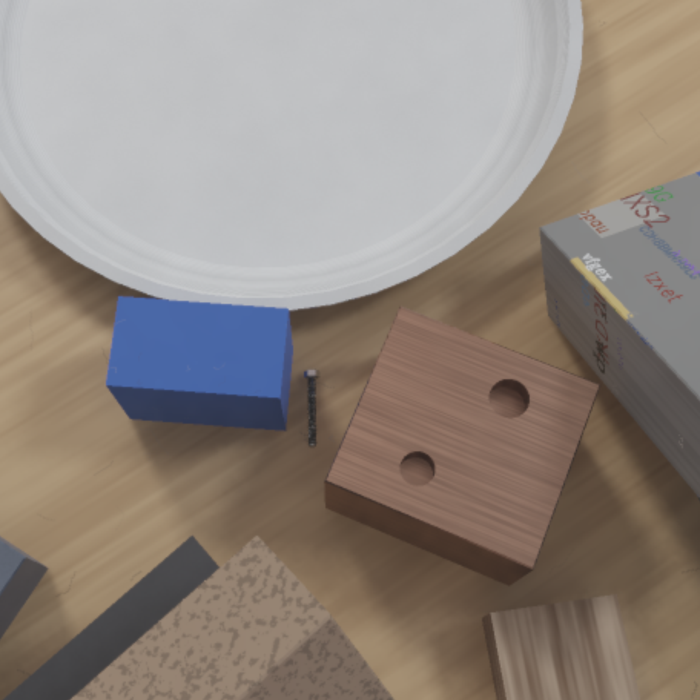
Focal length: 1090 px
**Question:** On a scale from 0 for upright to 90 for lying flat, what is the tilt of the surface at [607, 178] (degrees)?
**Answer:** 90

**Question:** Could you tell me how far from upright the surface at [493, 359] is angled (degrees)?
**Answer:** 90

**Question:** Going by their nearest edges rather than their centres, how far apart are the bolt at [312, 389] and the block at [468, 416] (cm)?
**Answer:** 1.1

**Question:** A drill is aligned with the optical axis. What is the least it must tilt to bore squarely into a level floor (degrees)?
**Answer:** 18

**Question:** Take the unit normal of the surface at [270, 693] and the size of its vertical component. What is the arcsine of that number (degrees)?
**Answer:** 32

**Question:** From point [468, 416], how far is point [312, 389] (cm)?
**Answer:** 6.7

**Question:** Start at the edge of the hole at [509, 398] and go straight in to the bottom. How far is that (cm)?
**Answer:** 0.9

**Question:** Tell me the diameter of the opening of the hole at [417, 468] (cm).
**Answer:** 1.0

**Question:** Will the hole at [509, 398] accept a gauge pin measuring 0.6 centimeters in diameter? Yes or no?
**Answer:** Yes

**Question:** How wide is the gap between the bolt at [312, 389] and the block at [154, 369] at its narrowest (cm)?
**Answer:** 0.4

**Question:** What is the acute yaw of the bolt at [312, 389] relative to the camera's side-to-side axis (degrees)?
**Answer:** 89

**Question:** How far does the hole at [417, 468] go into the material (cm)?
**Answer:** 0.8

